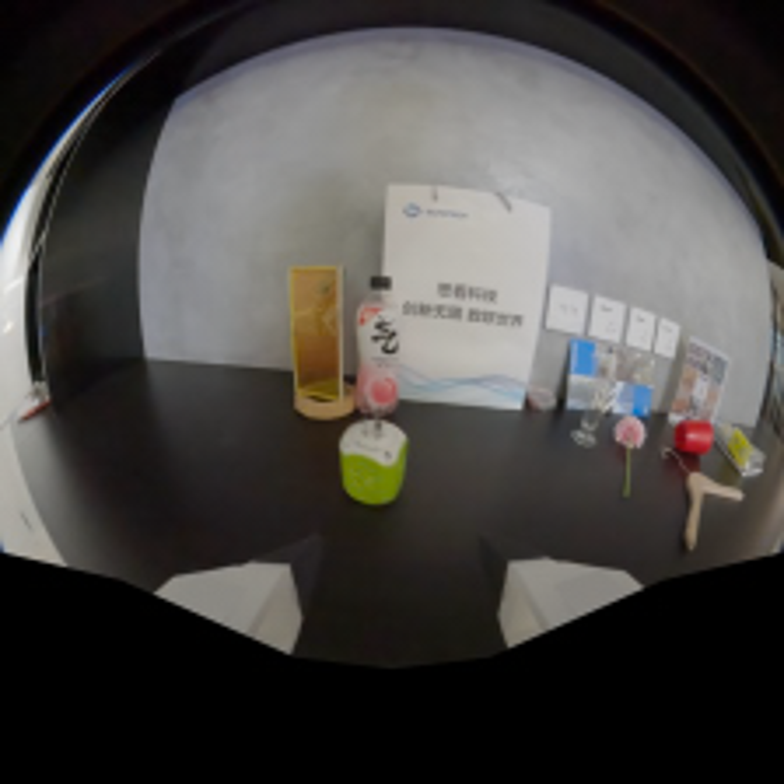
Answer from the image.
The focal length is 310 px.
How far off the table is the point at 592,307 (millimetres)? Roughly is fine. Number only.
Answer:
197
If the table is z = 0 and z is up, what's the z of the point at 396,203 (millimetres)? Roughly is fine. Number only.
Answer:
320
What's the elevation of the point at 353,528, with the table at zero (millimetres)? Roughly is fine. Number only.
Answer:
0
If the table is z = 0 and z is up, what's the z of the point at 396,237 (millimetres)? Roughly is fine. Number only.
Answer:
267
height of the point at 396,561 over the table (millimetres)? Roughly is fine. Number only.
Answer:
0
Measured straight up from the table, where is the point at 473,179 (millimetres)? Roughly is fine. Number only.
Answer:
407
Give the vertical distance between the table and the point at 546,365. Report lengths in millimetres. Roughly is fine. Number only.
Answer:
63
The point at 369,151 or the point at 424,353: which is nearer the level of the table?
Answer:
point at 424,353
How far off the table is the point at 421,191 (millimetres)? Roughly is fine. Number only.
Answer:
342
